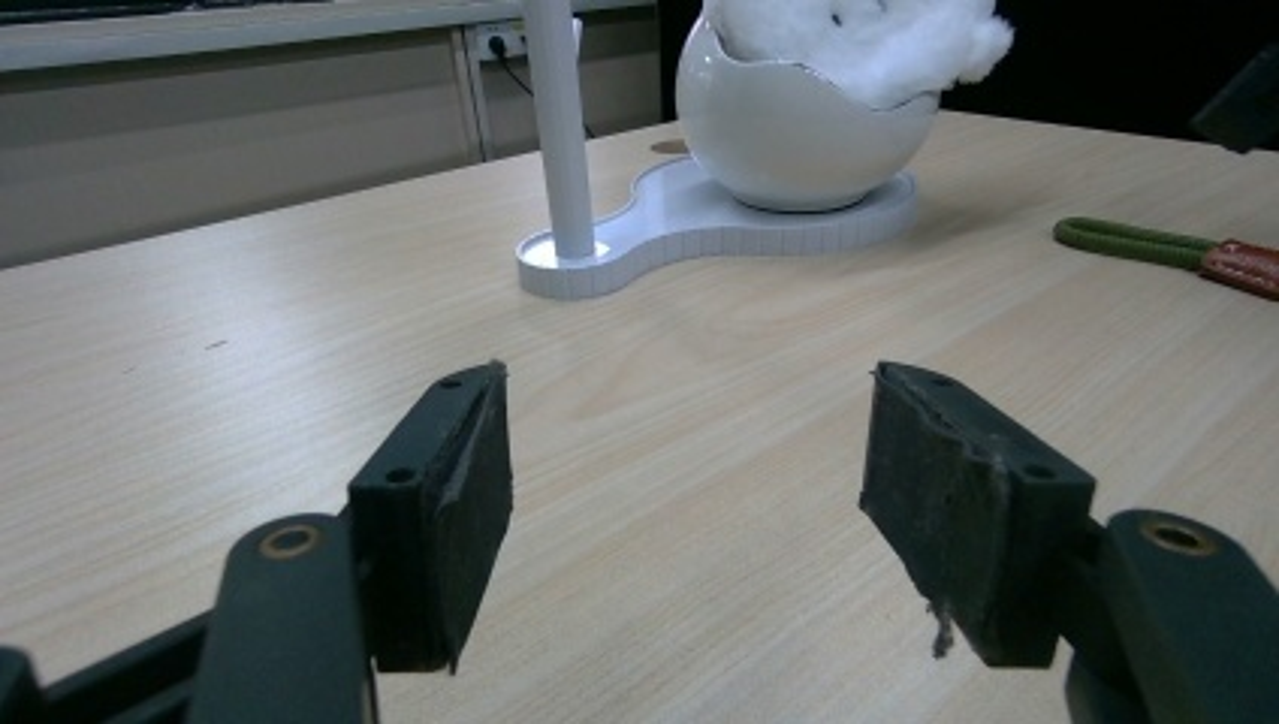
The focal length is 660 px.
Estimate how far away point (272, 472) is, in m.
0.20
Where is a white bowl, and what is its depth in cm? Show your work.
Location: (797, 146)
Edge pixels: (677, 96), (901, 168)
Size in the image = sqrt((901 - 677)**2 + (168 - 96)**2) = 235 px
Actual size ~ 11.8 cm
Distance from the camera = focal length * actual size / size in the image = 660 * 11.8 / 235 = 33.1 cm
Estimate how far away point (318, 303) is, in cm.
31.3
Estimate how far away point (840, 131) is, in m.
0.30
